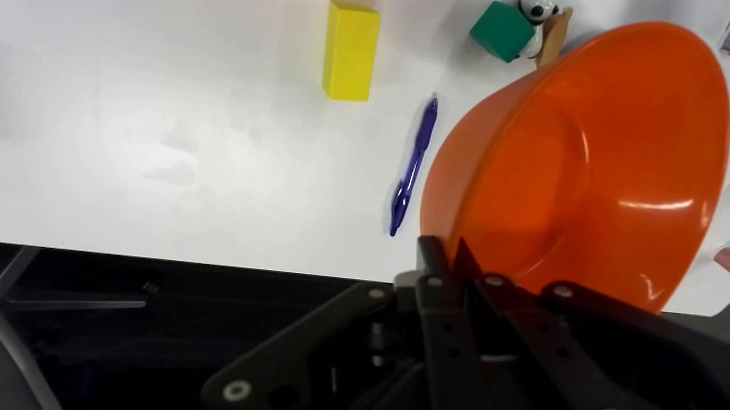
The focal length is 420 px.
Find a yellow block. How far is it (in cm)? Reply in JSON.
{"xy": [353, 23], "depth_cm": 27.0}
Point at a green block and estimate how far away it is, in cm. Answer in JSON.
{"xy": [503, 30], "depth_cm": 30.6}
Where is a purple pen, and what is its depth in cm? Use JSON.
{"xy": [401, 198], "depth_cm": 39.2}
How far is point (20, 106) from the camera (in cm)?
28.0
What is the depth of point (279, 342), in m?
0.099
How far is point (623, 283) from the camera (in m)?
0.223
